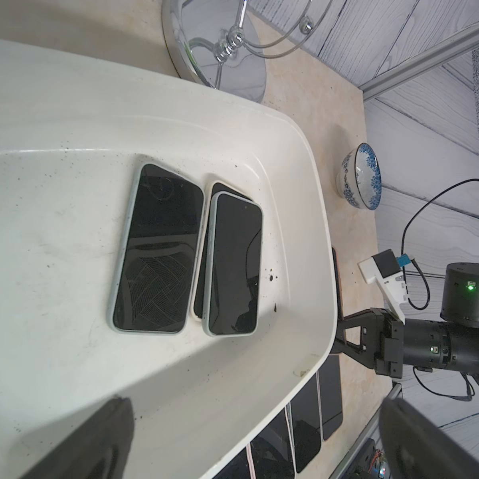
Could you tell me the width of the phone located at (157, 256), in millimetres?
69

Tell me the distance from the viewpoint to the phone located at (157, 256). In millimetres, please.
253

